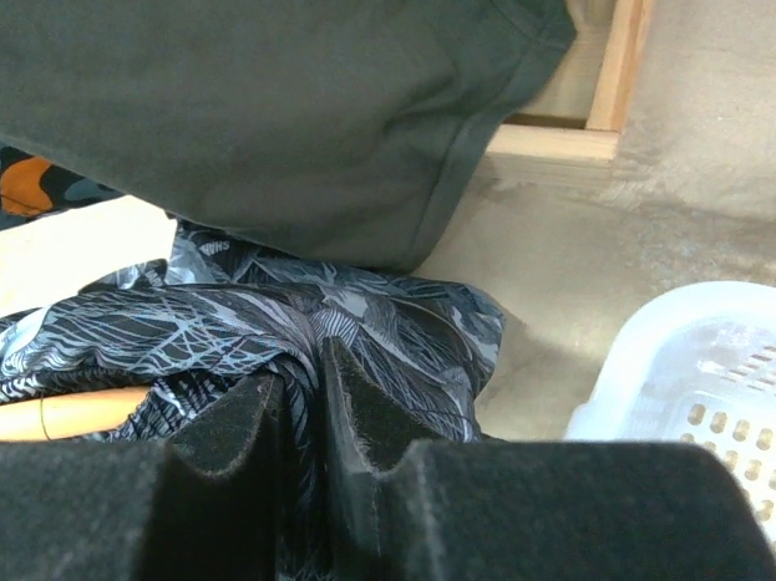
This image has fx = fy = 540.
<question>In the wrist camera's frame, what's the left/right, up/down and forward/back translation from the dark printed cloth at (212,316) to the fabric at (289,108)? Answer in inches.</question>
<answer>0.6 inches right, then 3.2 inches up, then 3.2 inches forward</answer>
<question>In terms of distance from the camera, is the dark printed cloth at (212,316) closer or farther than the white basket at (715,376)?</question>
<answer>closer</answer>
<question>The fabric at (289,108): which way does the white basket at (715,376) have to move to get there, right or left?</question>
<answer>left</answer>
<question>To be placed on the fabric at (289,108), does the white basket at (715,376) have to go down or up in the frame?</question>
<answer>up</answer>
